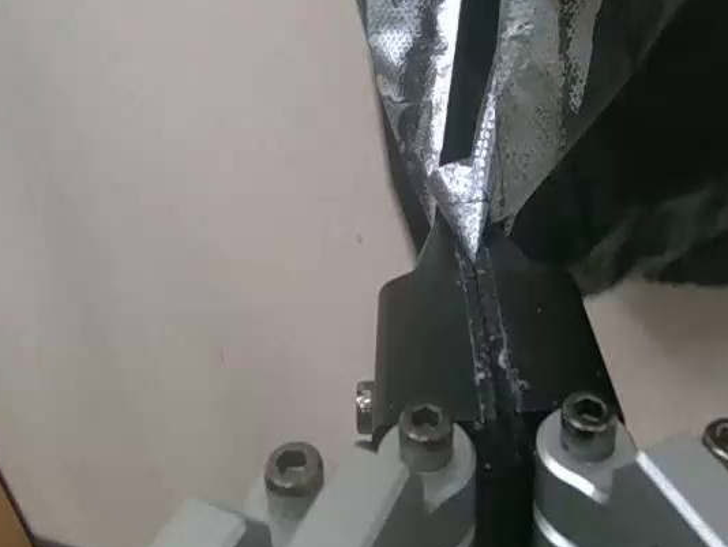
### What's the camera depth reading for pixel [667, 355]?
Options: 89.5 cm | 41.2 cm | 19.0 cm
41.2 cm

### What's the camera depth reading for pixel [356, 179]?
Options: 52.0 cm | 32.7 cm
52.0 cm

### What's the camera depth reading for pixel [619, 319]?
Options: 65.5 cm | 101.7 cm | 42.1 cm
42.1 cm

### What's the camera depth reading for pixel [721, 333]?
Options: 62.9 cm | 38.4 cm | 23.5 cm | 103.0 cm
38.4 cm

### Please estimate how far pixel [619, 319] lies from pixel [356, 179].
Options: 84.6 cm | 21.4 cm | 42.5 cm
21.4 cm

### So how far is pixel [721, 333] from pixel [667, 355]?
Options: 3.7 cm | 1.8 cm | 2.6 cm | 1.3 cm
3.7 cm

